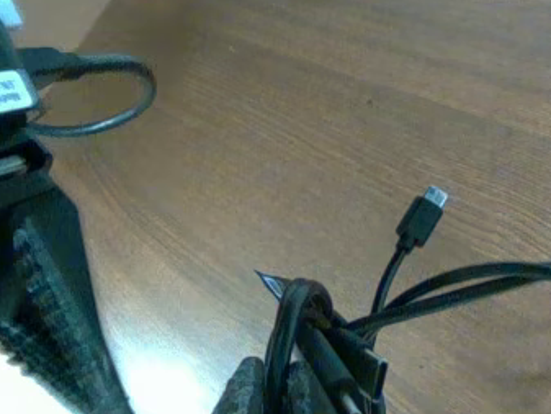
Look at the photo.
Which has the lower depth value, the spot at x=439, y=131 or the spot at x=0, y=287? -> spot at x=0, y=287
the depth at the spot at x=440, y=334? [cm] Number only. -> 40.4
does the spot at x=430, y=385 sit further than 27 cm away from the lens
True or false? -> True.
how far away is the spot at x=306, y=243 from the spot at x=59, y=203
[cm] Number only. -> 35.1
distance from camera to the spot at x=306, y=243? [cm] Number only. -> 50.6
